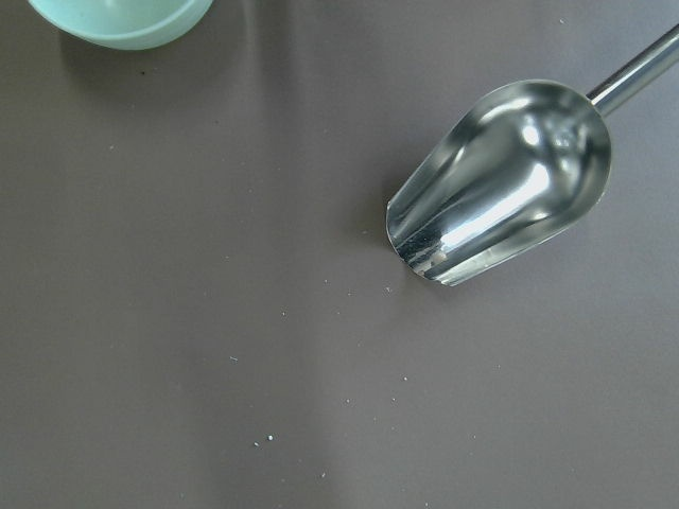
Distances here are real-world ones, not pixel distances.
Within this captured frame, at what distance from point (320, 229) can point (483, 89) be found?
0.151 m

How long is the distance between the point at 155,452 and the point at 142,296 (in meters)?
0.110

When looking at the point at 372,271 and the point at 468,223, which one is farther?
the point at 372,271

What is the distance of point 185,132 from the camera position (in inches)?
13.80

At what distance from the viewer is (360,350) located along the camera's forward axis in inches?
13.43

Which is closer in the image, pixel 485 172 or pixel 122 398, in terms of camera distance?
pixel 485 172

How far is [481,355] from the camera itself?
33.8cm

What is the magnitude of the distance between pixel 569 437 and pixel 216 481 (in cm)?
24.4

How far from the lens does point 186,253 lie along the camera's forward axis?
0.347m

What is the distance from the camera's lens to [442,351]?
0.339 m

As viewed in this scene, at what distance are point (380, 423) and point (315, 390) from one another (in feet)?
0.164

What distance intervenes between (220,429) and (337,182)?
19.2 cm

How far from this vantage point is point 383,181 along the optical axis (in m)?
0.345

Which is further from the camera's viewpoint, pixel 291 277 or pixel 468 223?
pixel 291 277

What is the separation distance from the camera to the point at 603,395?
1.098 feet

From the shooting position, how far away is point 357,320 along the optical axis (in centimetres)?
34.2

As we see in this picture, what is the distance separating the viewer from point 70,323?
348 mm

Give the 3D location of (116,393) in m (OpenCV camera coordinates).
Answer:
(-0.158, 0.099, 0.346)

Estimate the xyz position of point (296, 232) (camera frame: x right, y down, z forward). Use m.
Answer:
(-0.031, -0.014, 0.345)

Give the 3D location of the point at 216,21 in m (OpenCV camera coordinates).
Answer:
(-0.089, -0.167, 0.353)

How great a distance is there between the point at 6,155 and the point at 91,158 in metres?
0.063
